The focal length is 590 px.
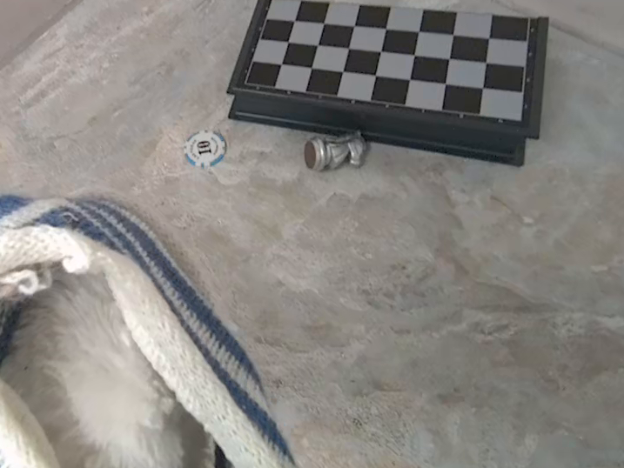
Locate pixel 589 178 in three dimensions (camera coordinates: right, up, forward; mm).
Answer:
(202, 44, 595)

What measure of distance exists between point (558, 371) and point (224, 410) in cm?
40.8

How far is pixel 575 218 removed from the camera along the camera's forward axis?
0.58m

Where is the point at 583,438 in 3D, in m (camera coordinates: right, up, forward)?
(0.163, -0.126, 0.502)

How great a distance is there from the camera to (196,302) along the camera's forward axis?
191mm

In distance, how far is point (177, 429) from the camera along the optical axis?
6.14 inches

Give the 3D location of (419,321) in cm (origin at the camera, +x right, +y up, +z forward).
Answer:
(7.1, -6.3, 52.7)

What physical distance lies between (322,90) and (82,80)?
25.9 cm

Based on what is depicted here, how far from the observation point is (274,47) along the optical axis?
0.60 m

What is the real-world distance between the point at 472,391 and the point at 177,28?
1.421ft

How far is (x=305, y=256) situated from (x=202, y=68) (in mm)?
229

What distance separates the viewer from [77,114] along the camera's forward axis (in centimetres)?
59.6

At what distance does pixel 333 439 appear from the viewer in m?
0.48

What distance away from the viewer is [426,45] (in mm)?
604

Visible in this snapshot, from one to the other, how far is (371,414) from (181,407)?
0.35 m

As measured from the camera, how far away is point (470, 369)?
0.52 meters

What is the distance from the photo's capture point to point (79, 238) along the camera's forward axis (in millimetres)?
147
